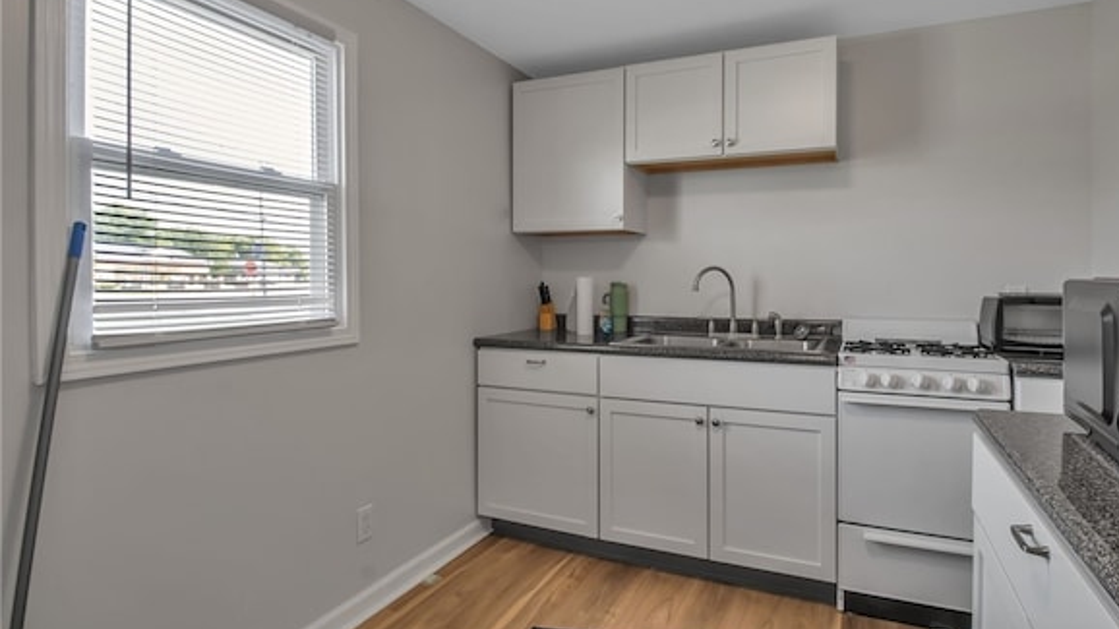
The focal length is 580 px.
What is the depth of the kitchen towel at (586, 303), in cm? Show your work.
Edge pixels: (584, 276), (584, 339)
Real size ≈ 31.8 cm
Apparent size = 339 - 276 = 63 px
Distance from the camera = focal length · real size / apparent size = 580 · 31.8 / 63 = 292.8 cm
